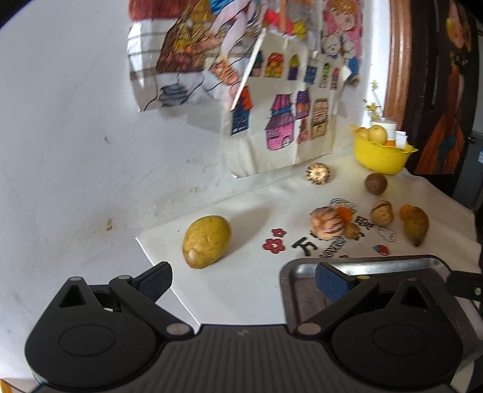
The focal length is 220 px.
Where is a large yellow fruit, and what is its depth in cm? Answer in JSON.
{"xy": [207, 238], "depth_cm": 25.4}
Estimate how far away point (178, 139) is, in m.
0.300
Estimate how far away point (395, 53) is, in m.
0.460
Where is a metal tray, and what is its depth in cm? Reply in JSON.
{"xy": [304, 300], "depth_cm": 23.1}
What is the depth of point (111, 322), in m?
0.056
